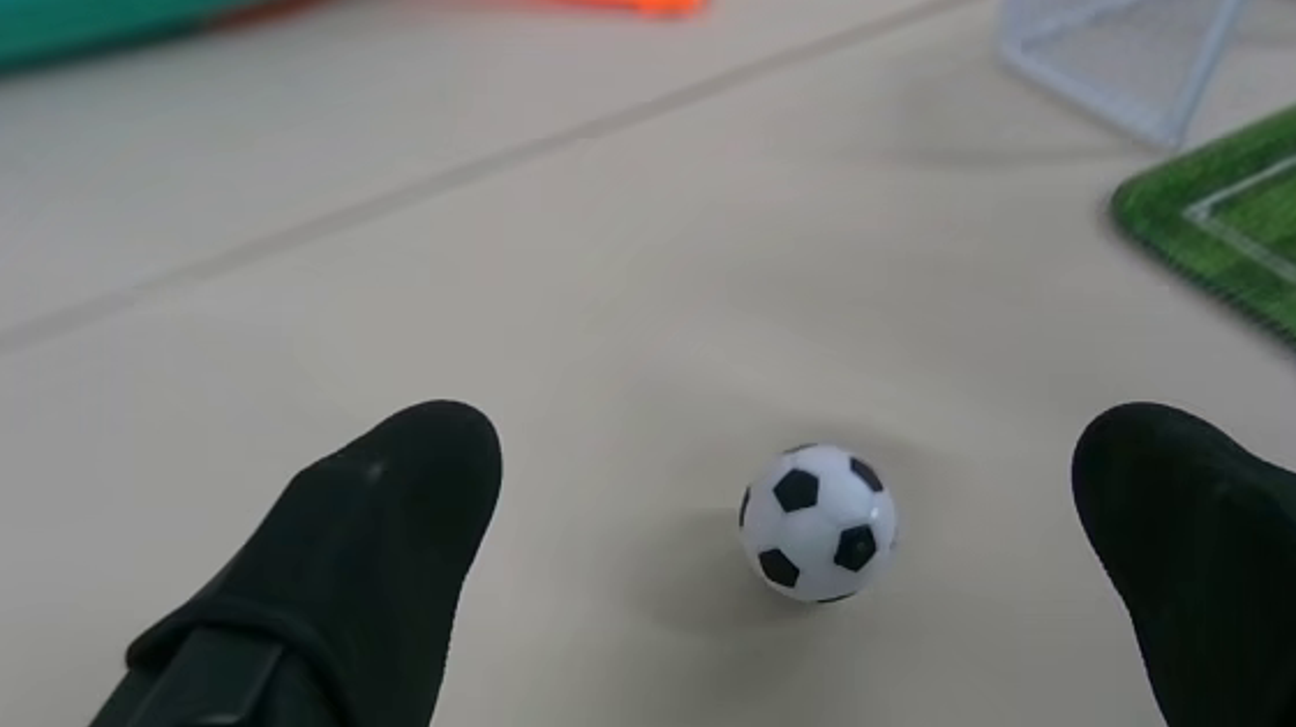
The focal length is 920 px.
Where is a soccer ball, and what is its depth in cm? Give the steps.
Location: (816, 522)
Edge pixels: (763, 577), (871, 469)
Size in the image = sqrt((871 - 763)^2 + (577 - 469)^2) = 153 px
Actual size: about 2.3 cm
Depth = focal length * actual size / size in the image = 920 * 2.3 / 153 = 13.8 cm
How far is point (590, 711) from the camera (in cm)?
12.3
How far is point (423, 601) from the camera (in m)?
0.080
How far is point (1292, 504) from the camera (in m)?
0.072
